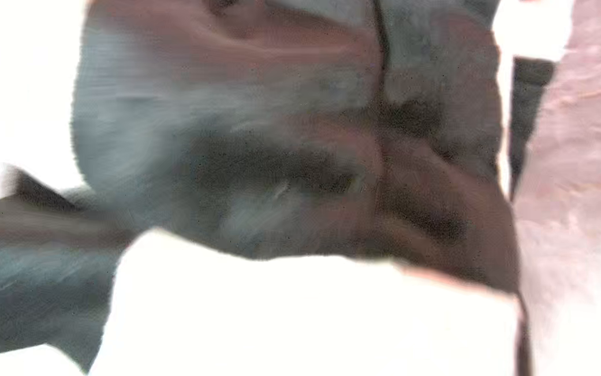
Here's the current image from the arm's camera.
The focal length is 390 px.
If I'm looking through this camera, how far away is pixel (29,66)? -> Approx. 4.9 in
Is pixel (222,152) less than 10 in out from the lens? Reply YES or NO. -> YES
Measured from the camera, is pixel (108,256) farther than pixel (562,275)? Reply YES or NO. -> NO
